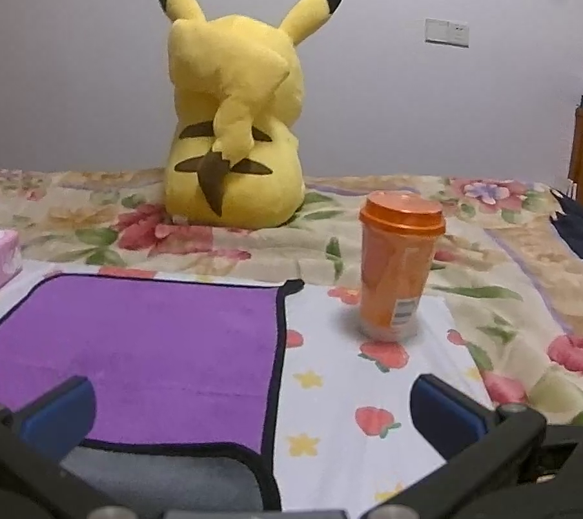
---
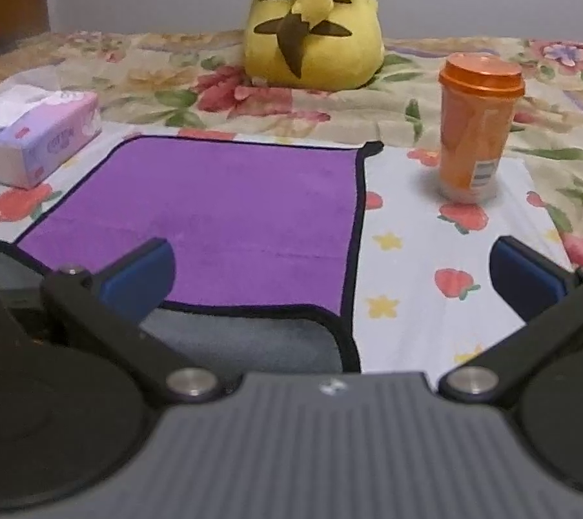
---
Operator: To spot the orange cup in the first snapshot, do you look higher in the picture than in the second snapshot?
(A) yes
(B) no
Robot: B
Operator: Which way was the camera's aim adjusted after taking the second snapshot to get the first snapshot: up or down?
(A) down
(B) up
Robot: B
